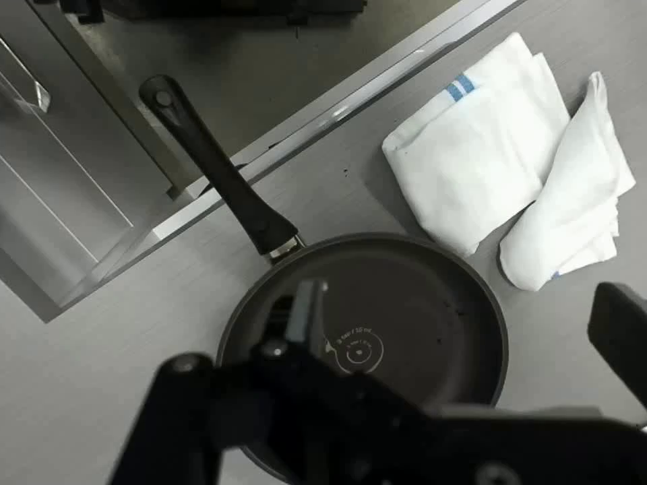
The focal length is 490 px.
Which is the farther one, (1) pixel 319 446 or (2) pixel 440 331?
(2) pixel 440 331

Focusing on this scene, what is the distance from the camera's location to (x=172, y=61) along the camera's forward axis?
1378 millimetres

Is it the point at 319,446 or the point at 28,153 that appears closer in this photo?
the point at 319,446

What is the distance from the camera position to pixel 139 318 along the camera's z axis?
56.1 centimetres

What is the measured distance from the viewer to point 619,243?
0.567 metres

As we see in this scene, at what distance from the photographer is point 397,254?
536 mm

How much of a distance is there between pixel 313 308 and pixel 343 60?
1361mm

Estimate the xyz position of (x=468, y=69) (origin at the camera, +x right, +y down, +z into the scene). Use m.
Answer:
(0.147, -0.176, 0.492)

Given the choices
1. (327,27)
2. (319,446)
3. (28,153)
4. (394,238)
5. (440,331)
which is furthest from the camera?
(327,27)

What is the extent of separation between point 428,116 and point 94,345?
43.7cm

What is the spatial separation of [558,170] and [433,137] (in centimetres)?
14.8

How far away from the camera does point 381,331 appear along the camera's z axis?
0.576 meters

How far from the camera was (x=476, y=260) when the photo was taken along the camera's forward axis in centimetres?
56.7

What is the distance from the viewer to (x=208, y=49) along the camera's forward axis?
1371mm

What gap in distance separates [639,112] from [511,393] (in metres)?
0.372

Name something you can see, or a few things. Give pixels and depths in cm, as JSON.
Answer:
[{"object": "bunched white cloth", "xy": [567, 196], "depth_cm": 53.0}]

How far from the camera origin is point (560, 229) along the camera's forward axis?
553 millimetres

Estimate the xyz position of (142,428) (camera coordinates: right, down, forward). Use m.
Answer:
(-0.032, 0.033, 0.091)
